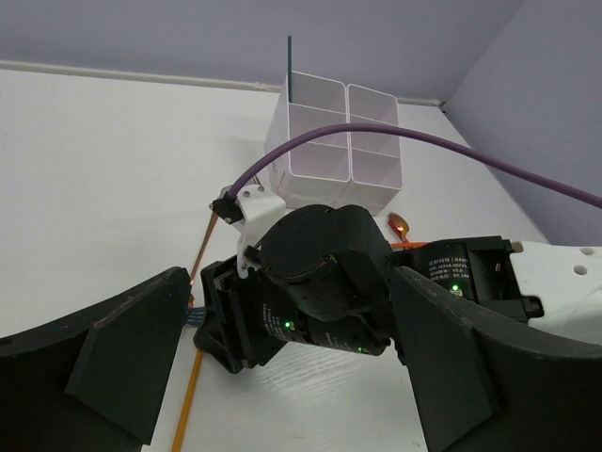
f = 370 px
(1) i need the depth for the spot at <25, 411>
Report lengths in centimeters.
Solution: approximately 6.4 cm
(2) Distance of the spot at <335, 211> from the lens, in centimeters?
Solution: approximately 22.8 cm
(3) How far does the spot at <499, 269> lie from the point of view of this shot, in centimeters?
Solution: approximately 23.9 cm
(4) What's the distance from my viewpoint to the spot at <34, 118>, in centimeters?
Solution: approximately 48.8 cm
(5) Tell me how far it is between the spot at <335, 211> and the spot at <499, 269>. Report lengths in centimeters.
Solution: approximately 11.6 cm
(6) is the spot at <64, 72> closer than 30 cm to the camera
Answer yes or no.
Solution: no
